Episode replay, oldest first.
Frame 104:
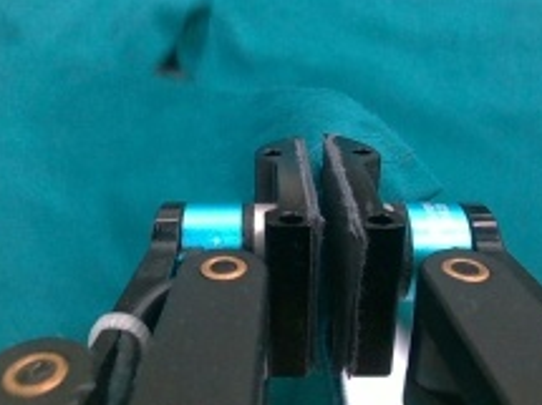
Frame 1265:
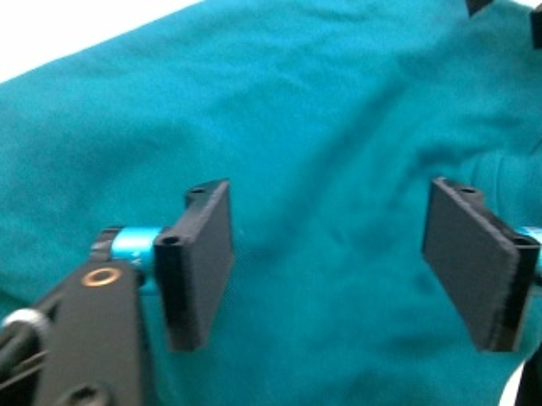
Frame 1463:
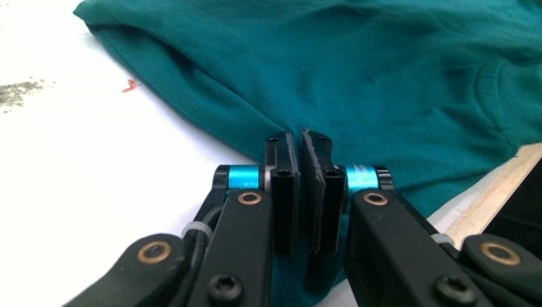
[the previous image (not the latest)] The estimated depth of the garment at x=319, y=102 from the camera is 170 mm.
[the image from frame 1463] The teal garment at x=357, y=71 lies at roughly 161 mm from the camera.
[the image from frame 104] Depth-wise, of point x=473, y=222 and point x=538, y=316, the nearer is point x=538, y=316.
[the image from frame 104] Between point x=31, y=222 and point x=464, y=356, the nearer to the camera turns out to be point x=464, y=356.
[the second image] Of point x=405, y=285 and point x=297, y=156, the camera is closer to point x=405, y=285.
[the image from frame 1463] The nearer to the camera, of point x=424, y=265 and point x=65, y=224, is point x=424, y=265.
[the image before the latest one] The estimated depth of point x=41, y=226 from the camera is 107 mm.
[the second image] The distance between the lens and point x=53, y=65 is 163 mm.
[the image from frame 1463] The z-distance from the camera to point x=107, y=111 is 132 mm.
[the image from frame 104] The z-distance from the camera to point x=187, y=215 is 95 mm.
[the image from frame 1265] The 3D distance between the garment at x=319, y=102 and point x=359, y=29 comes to 71 mm.
